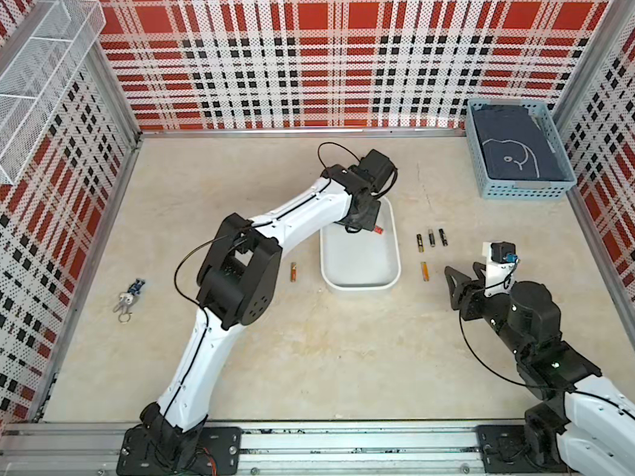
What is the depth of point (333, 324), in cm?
89.8
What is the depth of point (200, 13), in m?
1.00
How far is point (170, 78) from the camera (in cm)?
115.0
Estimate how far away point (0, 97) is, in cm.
72.4
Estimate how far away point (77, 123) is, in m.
1.01
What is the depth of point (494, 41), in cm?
107.5
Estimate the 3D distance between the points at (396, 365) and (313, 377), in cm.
15.9
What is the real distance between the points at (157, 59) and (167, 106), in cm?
16.3
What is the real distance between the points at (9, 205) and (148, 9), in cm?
49.5
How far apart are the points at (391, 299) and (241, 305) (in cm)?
43.8
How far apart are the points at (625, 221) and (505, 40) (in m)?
0.50
